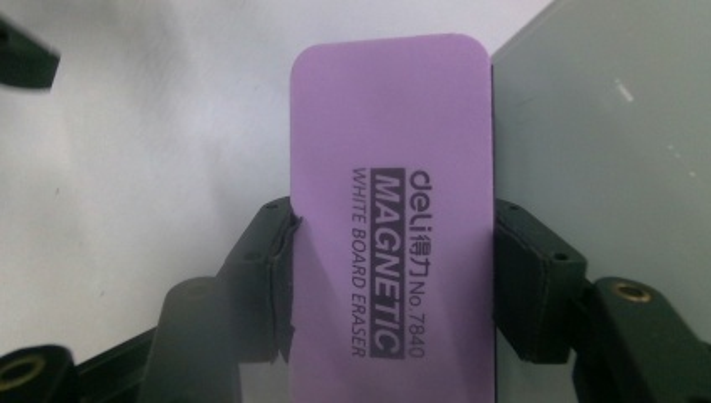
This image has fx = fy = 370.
Q1. Guess how far the purple eraser at <389, 168> is from the lens.
Options: 24.0 cm | 8.8 cm | 14.5 cm
A1. 8.8 cm

Q2. how far away is pixel <451, 59> from the camera in this shot
Options: 29.0 cm | 8.6 cm | 12.9 cm | 19.3 cm
A2. 8.6 cm

Q3. how far behind pixel <213, 311>, depth-wise, is pixel <398, 237>?
Options: 1.3 cm | 2.5 cm | 0.3 cm | 0.6 cm
A3. 2.5 cm

Q4. What depth does the camera see pixel <596, 227> at?
Options: 4.7 cm | 10.2 cm
A4. 10.2 cm

Q5. How far does pixel <441, 182> lie from the point of view of this shot?
Options: 18.7 cm | 8.6 cm
A5. 8.6 cm

Q6. Depth to pixel <560, 140>, please.
Options: 2.9 cm | 5.6 cm | 10.8 cm | 20.8 cm
A6. 10.8 cm

Q7. Depth estimate for pixel <297, 219>, please.
Options: 5.4 cm | 9.1 cm
A7. 9.1 cm

Q8. Estimate the real-world distance between the purple eraser at <389, 168> and pixel <213, 311>.
Options: 9.4 cm | 4.9 cm | 2.6 cm
A8. 4.9 cm

